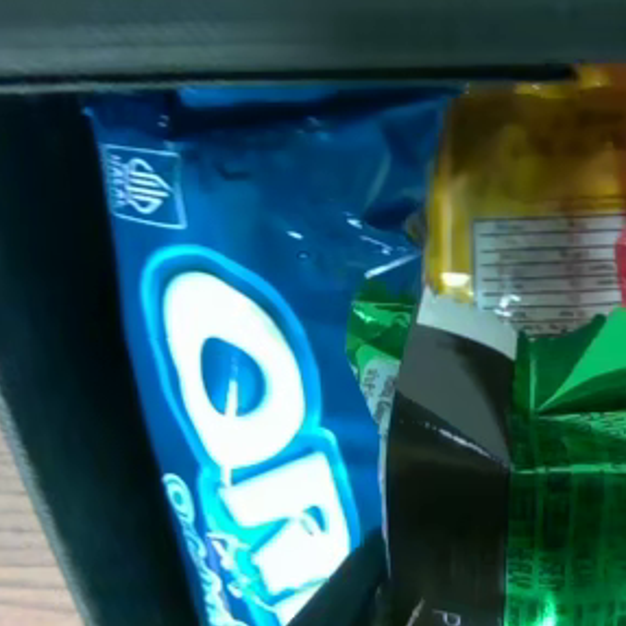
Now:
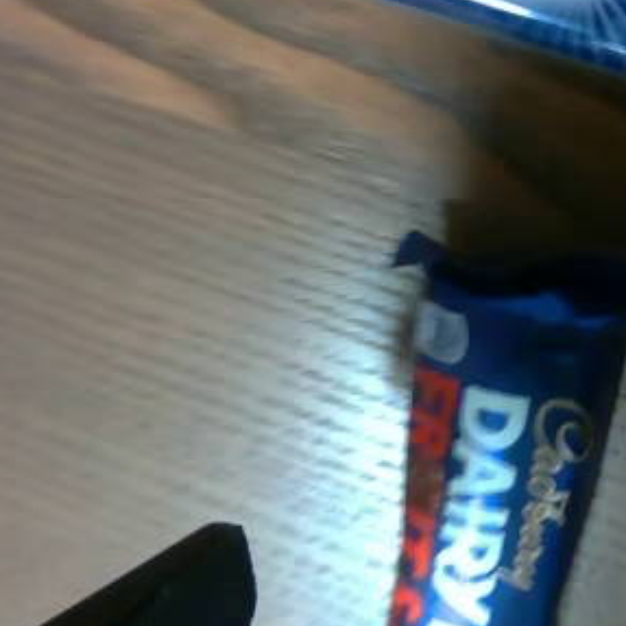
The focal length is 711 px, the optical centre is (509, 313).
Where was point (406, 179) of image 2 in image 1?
out of view
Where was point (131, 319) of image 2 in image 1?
out of view
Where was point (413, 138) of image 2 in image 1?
out of view
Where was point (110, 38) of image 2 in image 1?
out of view
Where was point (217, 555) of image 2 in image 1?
on the gripper
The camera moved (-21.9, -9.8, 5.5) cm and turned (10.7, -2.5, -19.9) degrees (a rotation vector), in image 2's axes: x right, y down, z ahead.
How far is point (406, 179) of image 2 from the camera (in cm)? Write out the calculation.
Match in image 1: out of view, so can't triangulate
Estimated depth ≈ 11.7 cm
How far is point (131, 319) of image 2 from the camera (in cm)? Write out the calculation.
Match in image 1: out of view, so can't triangulate
Estimated depth ≈ 13.2 cm
